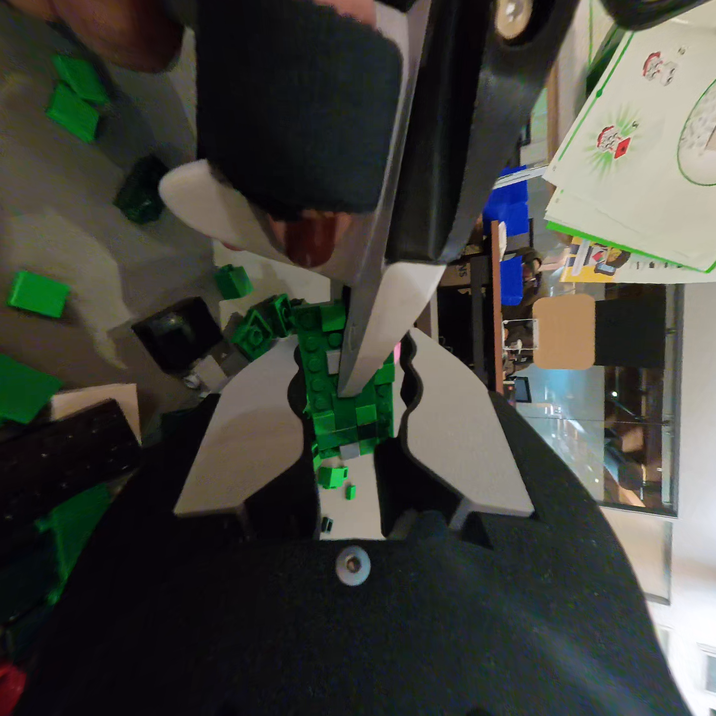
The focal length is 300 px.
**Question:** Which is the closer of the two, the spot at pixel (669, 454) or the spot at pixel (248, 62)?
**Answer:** the spot at pixel (248, 62)

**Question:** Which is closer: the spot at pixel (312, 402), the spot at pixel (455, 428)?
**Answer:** the spot at pixel (455, 428)

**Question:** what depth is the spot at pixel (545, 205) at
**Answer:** ~131.2 in

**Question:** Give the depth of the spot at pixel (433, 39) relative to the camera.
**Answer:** ~1.8 in

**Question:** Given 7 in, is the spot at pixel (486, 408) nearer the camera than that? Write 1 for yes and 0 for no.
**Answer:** 1

